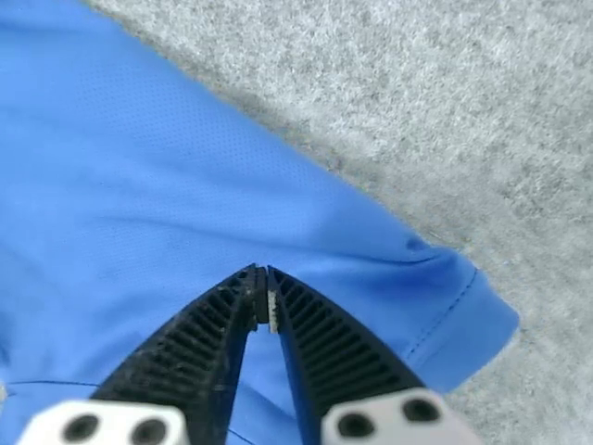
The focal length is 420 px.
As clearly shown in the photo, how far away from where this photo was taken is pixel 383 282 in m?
0.166

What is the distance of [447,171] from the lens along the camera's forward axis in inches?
6.42

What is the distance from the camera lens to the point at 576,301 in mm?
180

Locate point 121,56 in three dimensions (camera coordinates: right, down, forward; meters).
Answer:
(-0.057, -0.054, 0.143)

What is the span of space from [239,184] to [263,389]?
0.315ft

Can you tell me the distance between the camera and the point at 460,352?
0.565 ft

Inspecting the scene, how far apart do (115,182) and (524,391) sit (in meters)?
0.201

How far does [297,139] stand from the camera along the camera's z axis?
0.161 m

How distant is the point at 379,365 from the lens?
8.9 cm

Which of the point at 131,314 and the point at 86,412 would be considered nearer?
the point at 86,412

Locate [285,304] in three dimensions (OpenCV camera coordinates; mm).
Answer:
(-1, 24, 115)

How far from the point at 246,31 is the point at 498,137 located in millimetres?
101

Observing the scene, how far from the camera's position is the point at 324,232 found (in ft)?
0.510

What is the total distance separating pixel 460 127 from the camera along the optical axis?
15.8 centimetres

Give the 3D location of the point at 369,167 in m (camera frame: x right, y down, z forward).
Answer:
(0.030, -0.019, 0.164)

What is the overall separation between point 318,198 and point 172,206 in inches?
2.17

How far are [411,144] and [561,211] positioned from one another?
0.067m

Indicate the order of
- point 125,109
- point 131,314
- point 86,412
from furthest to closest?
point 131,314 → point 125,109 → point 86,412

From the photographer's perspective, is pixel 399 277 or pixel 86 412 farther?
pixel 399 277

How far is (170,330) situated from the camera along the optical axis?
9.9 centimetres

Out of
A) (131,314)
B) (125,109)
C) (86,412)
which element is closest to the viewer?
(86,412)

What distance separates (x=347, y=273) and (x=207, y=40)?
3.96 inches

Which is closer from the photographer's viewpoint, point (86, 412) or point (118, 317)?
point (86, 412)
